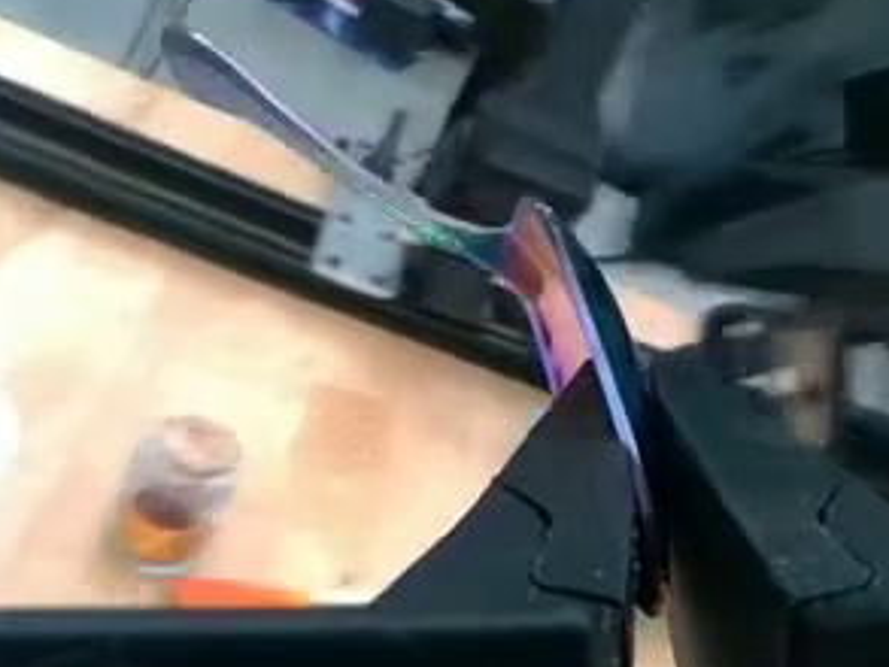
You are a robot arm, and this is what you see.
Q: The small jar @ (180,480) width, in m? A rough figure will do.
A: 0.04m
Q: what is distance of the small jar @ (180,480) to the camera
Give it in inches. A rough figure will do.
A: 15in
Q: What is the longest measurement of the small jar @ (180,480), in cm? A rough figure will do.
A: 7cm
